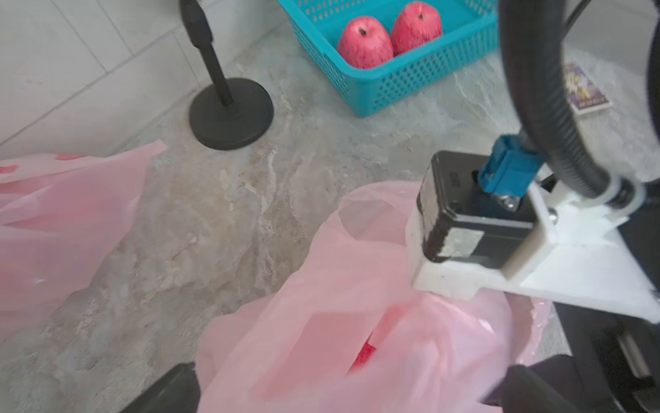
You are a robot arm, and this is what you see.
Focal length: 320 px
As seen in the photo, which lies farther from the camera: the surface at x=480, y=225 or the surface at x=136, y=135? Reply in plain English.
The farther one is the surface at x=136, y=135.
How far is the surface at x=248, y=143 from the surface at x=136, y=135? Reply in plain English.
Estimated: 6.3 in.
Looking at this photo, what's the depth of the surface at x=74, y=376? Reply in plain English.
12.6 in from the camera.
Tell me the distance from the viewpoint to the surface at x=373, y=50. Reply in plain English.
I'd estimate 15.7 in.
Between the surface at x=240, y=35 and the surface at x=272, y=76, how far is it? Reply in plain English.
roughly 3.6 in
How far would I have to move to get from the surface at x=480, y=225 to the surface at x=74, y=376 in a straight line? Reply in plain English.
Around 15.0 in, point to point.
